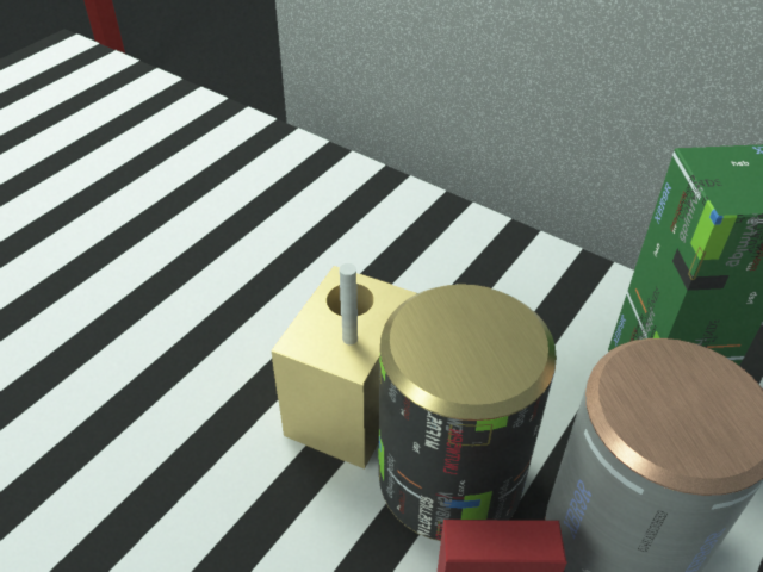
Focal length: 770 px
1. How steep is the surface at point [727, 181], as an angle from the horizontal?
0°.
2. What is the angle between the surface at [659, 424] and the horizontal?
0°.
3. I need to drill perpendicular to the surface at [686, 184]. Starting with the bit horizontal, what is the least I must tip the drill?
0°.
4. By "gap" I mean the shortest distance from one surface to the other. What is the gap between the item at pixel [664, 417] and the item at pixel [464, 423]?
0.5 inches.
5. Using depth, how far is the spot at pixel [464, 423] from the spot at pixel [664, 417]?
3.0 inches.
